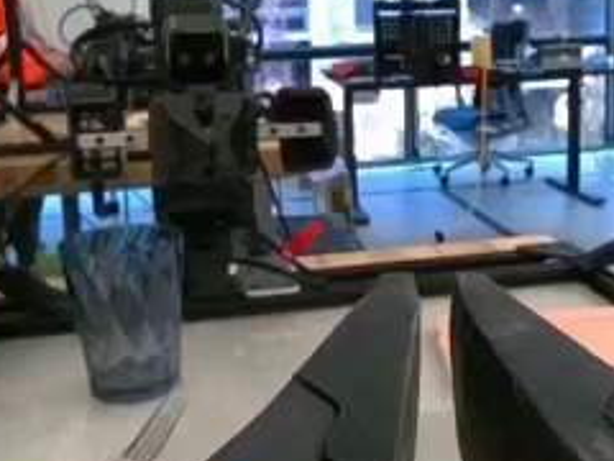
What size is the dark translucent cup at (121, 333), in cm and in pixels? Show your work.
True size ≈ 12.2 cm
Endpoints: (121, 226), (121, 400)
Size in the image = 400 - 226 = 174 px
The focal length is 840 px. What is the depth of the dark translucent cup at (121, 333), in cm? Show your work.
Depth = focal length * true size / size in the image = 840 * 12.2 / 174 = 58.9 cm
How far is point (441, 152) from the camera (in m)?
4.368
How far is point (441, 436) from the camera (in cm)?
51.8
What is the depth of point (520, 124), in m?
4.290
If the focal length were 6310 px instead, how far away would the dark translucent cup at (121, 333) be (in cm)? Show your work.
Depth = focal length * true size / size in the image = 6310 * 12.2 / 174 = 442.4 cm
